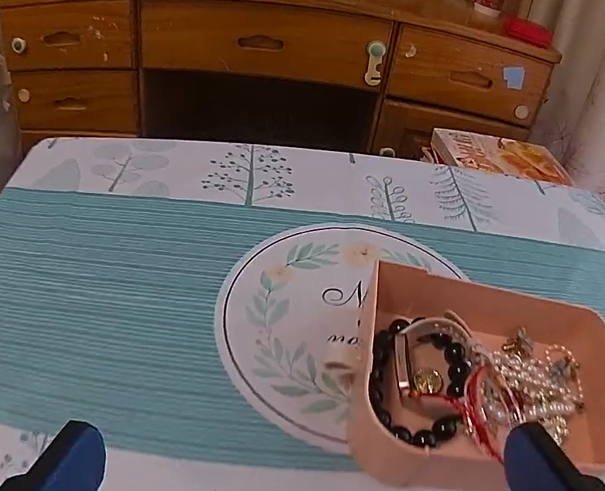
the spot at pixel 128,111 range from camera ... 107.3cm
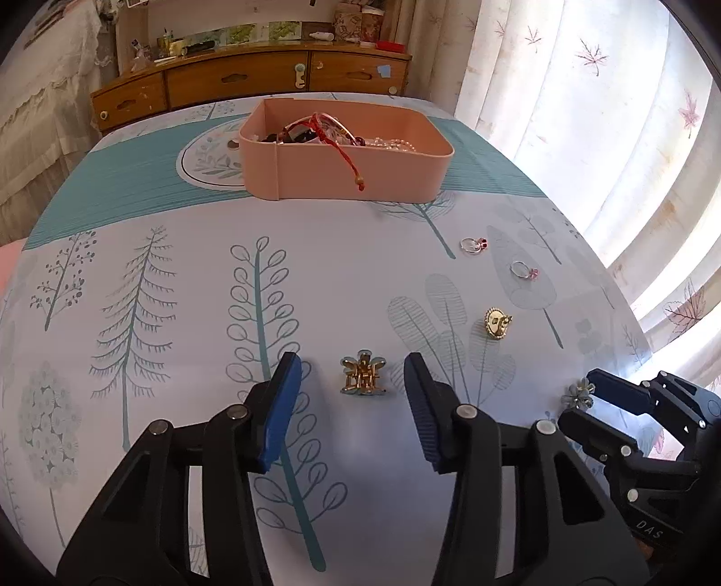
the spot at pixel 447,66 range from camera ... 70.0cm
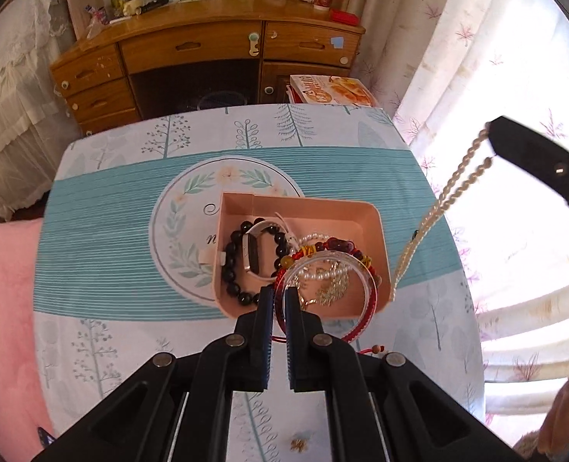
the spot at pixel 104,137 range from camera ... 35.8cm
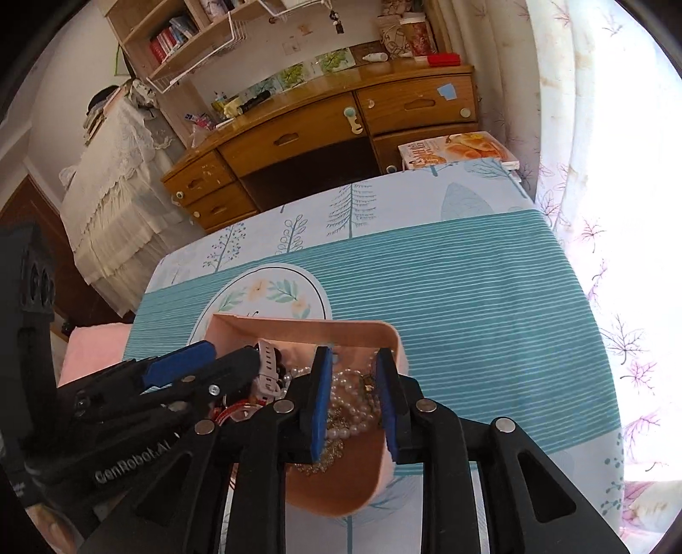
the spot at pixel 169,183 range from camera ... 107.4cm
